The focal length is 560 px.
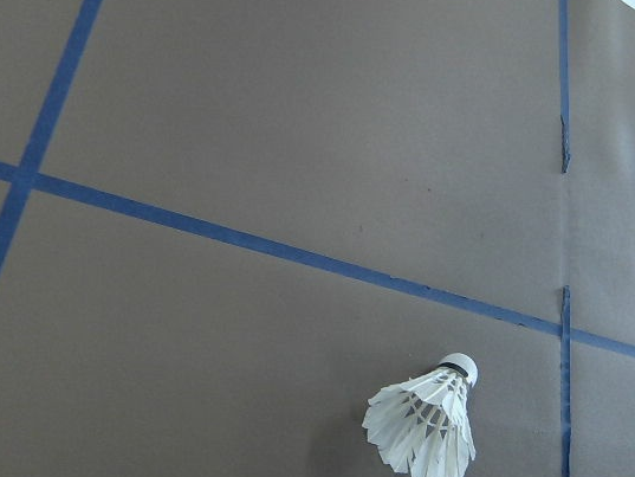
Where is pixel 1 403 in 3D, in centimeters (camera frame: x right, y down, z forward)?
(-15.2, 8.0, 27.1)

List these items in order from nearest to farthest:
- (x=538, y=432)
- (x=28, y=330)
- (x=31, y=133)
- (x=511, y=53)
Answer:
(x=28, y=330) < (x=31, y=133) < (x=538, y=432) < (x=511, y=53)

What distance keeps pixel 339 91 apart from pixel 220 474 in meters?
0.269

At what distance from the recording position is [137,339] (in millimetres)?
305

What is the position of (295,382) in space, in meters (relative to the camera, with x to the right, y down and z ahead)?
(-0.013, 0.087, 0.334)

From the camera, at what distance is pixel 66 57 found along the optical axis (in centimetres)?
33.3

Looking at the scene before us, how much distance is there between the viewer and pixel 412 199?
411mm

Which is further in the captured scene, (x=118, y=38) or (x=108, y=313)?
(x=118, y=38)

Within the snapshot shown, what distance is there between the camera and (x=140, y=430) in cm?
29.2

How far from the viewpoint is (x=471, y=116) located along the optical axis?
0.462 m

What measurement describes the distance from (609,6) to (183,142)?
500 millimetres

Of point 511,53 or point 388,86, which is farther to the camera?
point 511,53

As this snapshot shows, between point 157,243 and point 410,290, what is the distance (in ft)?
0.567

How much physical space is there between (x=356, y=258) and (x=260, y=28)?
17.4cm

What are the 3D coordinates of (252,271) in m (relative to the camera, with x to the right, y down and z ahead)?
(-0.040, 0.020, 0.343)

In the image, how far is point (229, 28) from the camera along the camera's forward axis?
1.266 ft

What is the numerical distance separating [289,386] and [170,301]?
0.086 metres

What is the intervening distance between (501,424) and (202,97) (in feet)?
0.994

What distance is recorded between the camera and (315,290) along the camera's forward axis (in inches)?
14.06

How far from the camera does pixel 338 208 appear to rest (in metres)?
0.382

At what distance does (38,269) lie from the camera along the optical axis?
0.968 ft

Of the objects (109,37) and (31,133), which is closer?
(31,133)

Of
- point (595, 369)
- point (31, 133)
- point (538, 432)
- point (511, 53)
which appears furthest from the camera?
point (511, 53)
